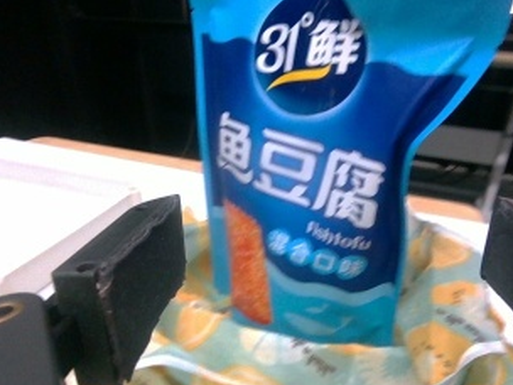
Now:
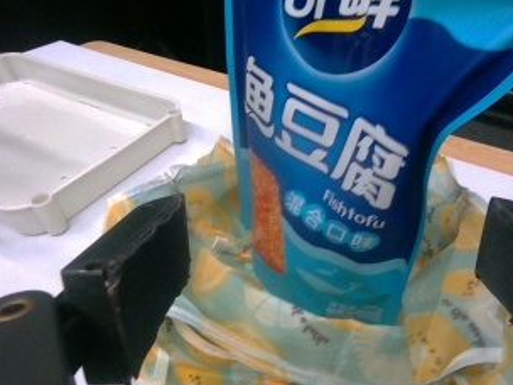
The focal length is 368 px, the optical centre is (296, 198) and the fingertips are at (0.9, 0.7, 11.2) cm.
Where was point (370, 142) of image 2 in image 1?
[347, 167]
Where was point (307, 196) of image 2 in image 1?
[291, 232]
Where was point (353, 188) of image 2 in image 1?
[336, 213]
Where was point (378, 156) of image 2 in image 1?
[358, 177]
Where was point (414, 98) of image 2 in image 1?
[381, 123]
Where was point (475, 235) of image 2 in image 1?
[449, 254]
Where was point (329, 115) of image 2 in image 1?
[306, 152]
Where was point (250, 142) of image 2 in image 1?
[226, 195]
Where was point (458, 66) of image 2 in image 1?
[414, 92]
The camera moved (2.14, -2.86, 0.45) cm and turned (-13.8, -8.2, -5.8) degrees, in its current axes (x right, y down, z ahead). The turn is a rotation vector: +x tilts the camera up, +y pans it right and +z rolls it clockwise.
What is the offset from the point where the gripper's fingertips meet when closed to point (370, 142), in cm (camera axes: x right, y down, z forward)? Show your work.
In image 1: (347, 167)
Lens distortion: small
Without the rotation = (347, 167) rotated by (13.8, 8.2, 5.8) degrees = (414, 80)
Parallax in y = 80 − 142 = -62 px
Pixels from centre = 80 − 198 = -118 px
Depth = (focal length × move down − pixels from centre × move ahead) ÷ parallax = (368 × (-2.86) − (-118) × 0.45) ÷ (-62) = (-1052.48 − (-53.1)) ÷ (-62) = -999.38 ÷ (-62) = 16.1 cm
Right of the camera = (x − centre x) × depth ÷ focal length = (370 − 296) × 16.1 ÷ 368 = 3.2 cm
Down from the camera = (y − centre y) × depth ÷ focal length = (142 − 198) × 16.1 ÷ 368 = -2.5 cm
Offset = (right, down, depth) − fingertips = (3.2, -2.5, 16.1) − (0.9, 0.7, 11.2) = (2.3, -3.2, 4.9) cm
If I closed now, would that point be between the fingertips? no
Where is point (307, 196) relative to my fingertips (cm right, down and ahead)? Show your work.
In image 1: (291, 232)
Lens distortion: small
Without the rotation = (291, 232) rotated by (13.8, 8.2, 5.8) degrees = (345, 145)
Parallax in y = 145 − 196 = -51 px
Pixels from centre = 145 − 198 = -53 px
Depth = (focal length × move down − pixels from centre × move ahead) ÷ parallax = (368 × (-2.86) − (-53) × 0.45) ÷ (-51) = (-1052.48 − (-23.85)) ÷ (-51) = -1028.63 ÷ (-51) = 20.2 cm
Right of the camera = (x − centre x) × depth ÷ focal length = (307 − 296) × 20.2 ÷ 368 = 0.6 cm
Down from the camera = (y − centre y) × depth ÷ focal length = (196 − 198) × 20.2 ÷ 368 = -0.1 cm
Offset = (right, down, depth) − fingertips = (0.6, -0.1, 20.2) − (0.9, 0.7, 11.2) = (-0.3, -0.8, 9.0) cm
If I closed now, would that point be between the fingertips? no
